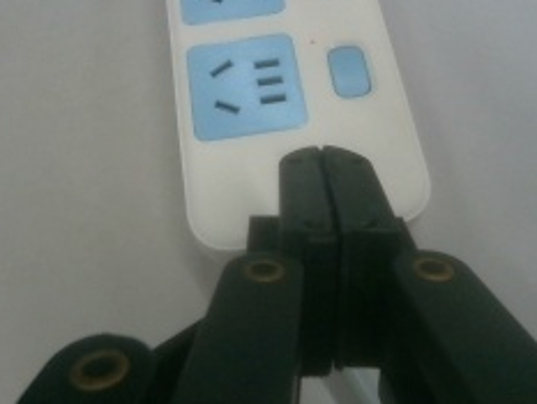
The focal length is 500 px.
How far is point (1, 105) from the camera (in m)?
0.187
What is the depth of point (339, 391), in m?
0.149
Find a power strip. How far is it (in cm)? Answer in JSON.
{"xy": [250, 51], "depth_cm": 16.0}
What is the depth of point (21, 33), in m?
0.198
